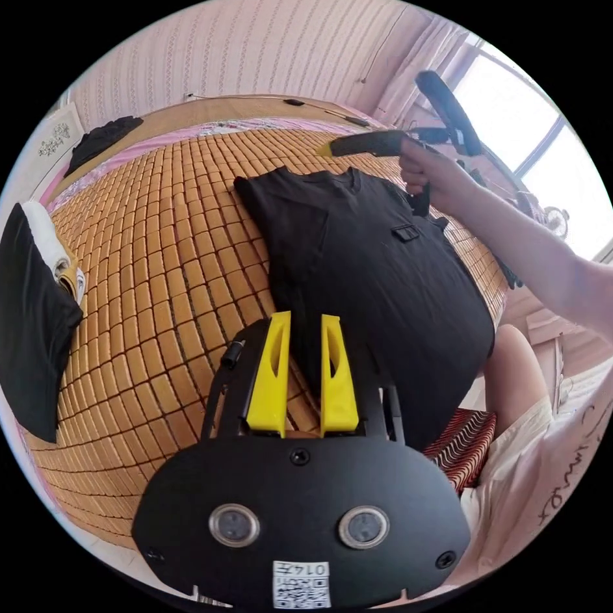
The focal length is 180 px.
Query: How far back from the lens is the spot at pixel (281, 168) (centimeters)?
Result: 33.1
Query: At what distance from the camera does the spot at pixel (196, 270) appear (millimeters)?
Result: 217
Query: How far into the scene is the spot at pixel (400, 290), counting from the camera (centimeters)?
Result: 28.8
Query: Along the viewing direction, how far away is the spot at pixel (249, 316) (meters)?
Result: 0.210
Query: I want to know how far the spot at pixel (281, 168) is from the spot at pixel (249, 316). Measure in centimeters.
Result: 33.6
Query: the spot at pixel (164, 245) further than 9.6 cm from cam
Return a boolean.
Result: true
